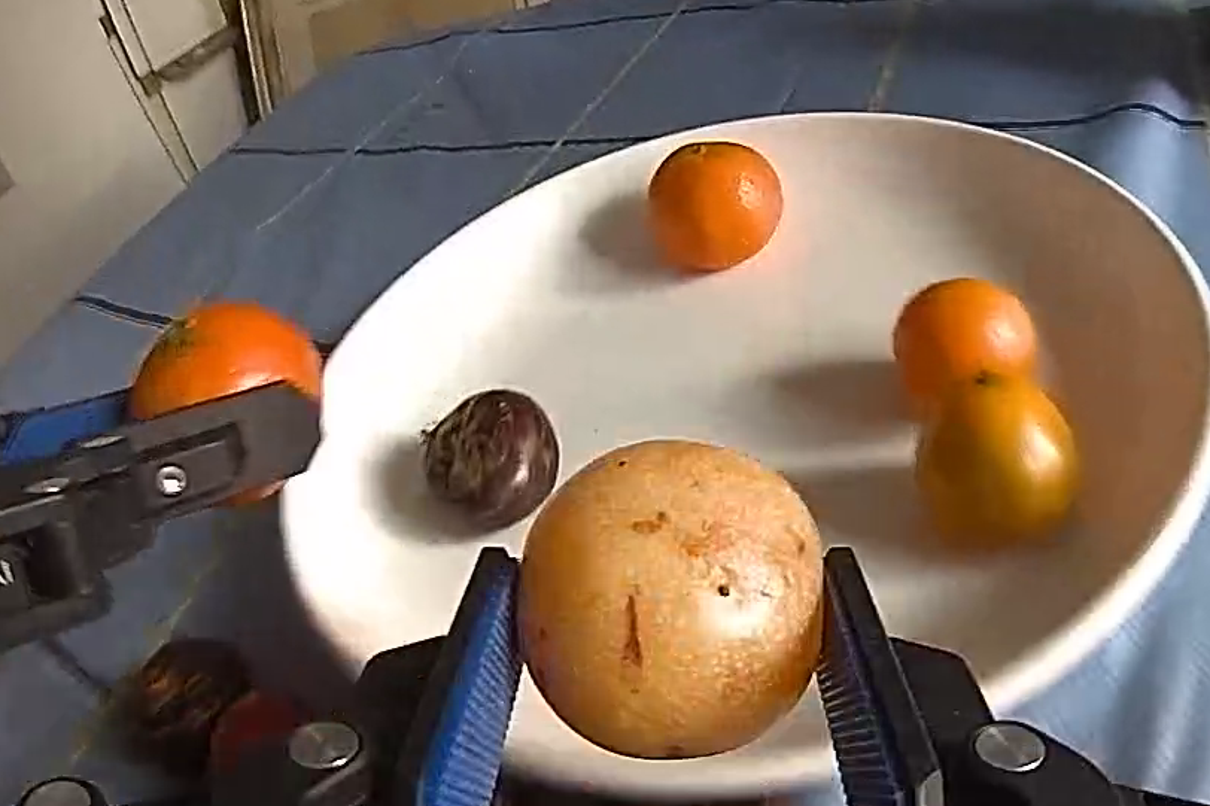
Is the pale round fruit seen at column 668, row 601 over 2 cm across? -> Yes
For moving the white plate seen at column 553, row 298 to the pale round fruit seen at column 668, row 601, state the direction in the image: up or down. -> Down
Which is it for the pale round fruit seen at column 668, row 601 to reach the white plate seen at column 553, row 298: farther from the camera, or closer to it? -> Farther
